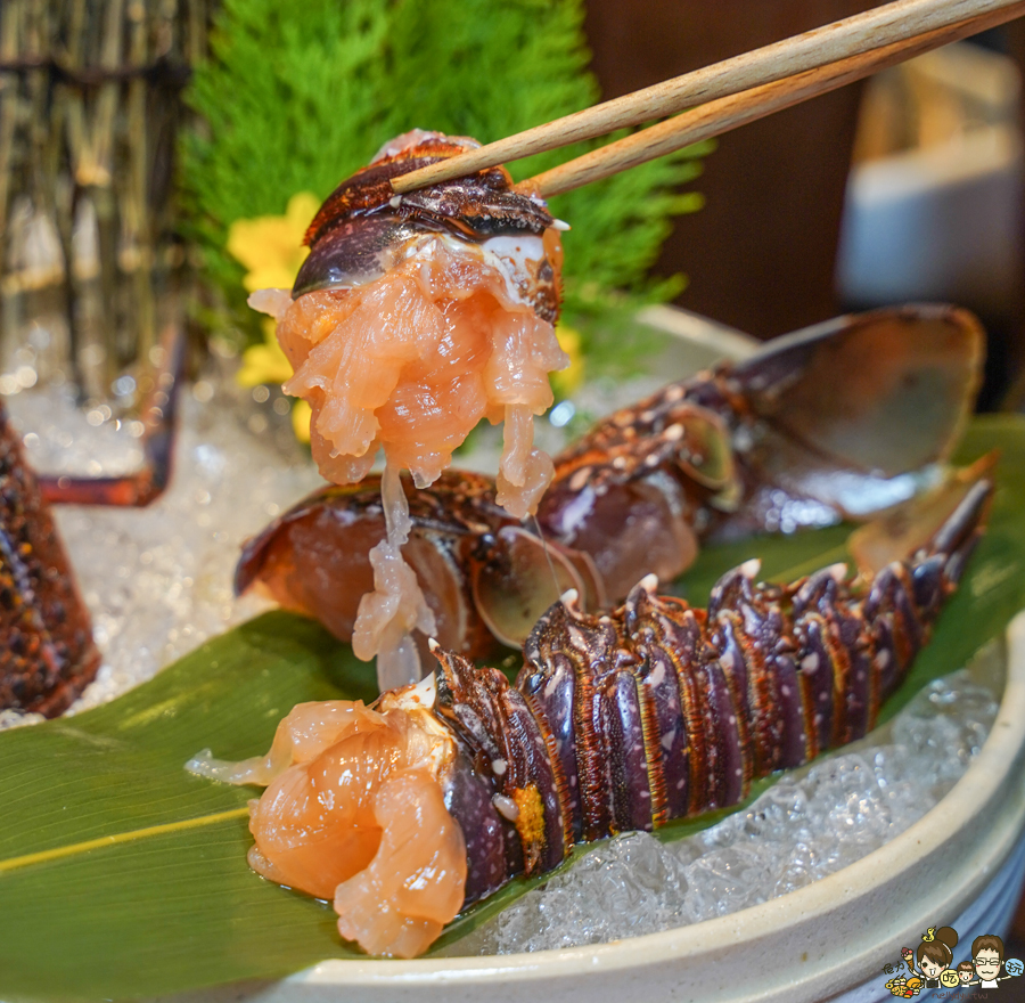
the dangling shrimp meat - width:
6 cm
depth of the dangling shrimp meat:
31 cm
the dangling shrimp meat end-to-end length:
12 cm
the striped lobster shell at pixel <680, 700> width across:
5 cm
the striped lobster shell at pixel <680, 700> camera distance:
34 cm
